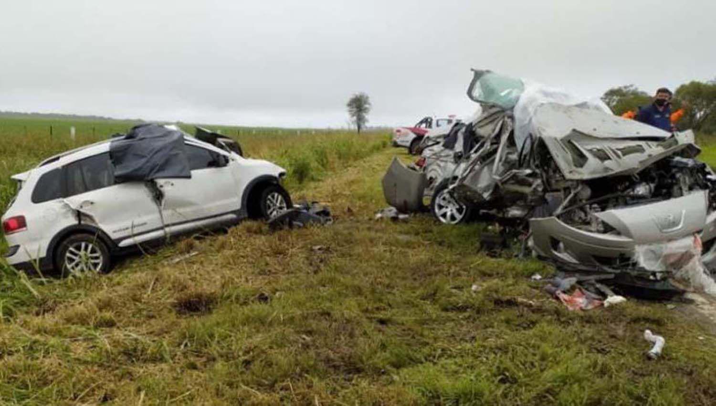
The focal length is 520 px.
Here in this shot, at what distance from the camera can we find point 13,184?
824 cm

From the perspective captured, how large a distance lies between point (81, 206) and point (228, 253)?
1.77 meters

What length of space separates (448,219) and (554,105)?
2291 millimetres

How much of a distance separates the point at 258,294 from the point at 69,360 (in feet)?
5.37

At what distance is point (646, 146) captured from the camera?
5.54 m

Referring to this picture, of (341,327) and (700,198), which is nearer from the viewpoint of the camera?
(341,327)

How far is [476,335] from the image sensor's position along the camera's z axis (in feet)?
12.8

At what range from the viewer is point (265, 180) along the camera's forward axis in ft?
26.0

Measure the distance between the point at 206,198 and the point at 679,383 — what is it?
5.78m

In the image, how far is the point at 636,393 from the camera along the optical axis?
10.1 feet

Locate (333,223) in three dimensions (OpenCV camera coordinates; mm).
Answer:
(-383, 324, 8125)

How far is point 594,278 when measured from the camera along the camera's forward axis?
4.88 m

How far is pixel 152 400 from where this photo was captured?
315 cm

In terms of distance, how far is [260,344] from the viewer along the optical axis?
12.4ft

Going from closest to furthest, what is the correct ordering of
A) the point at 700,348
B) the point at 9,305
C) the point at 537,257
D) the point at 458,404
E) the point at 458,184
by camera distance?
the point at 458,404, the point at 700,348, the point at 9,305, the point at 537,257, the point at 458,184

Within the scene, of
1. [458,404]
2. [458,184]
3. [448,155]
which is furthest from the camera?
[448,155]

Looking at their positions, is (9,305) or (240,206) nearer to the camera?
(9,305)

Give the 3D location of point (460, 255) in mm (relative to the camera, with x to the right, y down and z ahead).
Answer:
(1203, 614, 6125)

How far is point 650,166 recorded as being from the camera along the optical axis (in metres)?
5.60

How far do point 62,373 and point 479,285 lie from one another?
11.5ft

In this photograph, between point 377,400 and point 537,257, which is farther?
point 537,257

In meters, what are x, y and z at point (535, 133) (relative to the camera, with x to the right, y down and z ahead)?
(2.02, -0.79, 5.92)

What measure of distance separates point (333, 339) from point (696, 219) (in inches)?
145
